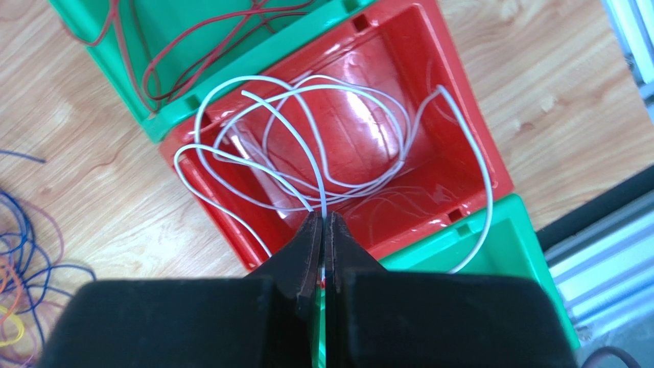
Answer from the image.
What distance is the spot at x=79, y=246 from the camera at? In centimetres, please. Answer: 27.2 centimetres
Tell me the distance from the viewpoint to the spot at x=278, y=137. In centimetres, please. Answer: 24.4 centimetres
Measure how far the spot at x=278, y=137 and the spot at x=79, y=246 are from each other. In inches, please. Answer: 7.6 inches
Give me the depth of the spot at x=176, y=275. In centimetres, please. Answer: 28.1 centimetres
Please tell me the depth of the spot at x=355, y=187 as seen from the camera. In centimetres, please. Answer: 25.2 centimetres
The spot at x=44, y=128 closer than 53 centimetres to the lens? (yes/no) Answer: Yes
